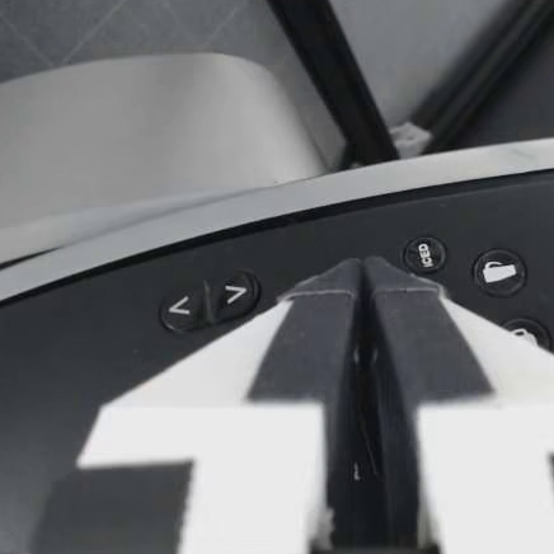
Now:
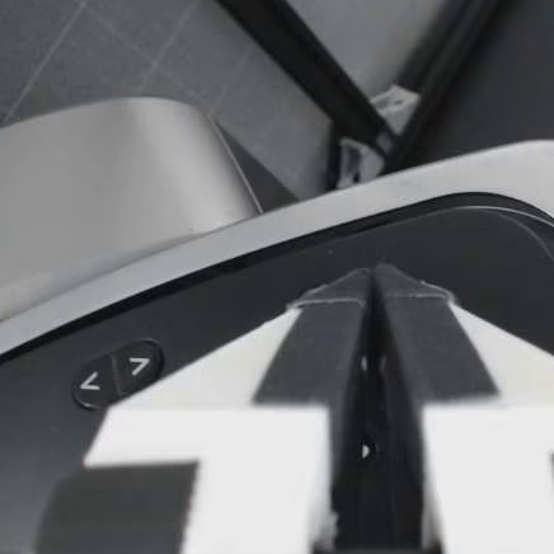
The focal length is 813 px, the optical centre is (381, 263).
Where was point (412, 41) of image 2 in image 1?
[432, 77]
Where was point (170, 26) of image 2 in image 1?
[221, 17]
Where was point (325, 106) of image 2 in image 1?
[345, 127]
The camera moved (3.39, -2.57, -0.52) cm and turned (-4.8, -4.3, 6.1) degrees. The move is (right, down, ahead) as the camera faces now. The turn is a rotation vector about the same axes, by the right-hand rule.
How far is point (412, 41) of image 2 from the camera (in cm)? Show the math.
Same point in image 1: (432, 77)
Lens distortion: small
With the camera's turn undone = (432, 77) rotated by (4.8, 4.3, -6.1) degrees = (471, -6)
Disparity in x = 471 - 412 = 59 px
Pixels from centre = 471 - 381 = 90 px
Depth = (focal length * move right - pixels from centre * move ahead) / disparity = (813 * 3.39 - 90 * (-0.52)) / 59 = (2756.07 - (-46.8)) / 59 = 2802.87 / 59 = 47.5 cm
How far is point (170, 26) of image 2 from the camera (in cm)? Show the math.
Same point in image 1: (221, 17)
Lens distortion: small
With the camera's turn undone = (221, 17) rotated by (4.8, 4.3, -6.1) degrees = (251, -40)
Disparity in x = 251 - 170 = 81 px
Pixels from centre = 251 - 381 = -130 px
Depth = (focal length * move right - pixels from centre * move ahead) / disparity = (813 * 3.39 - (-130) * (-0.52)) / 81 = (2756.07 - 67.6) / 81 = 2688.47 / 81 = 33.2 cm
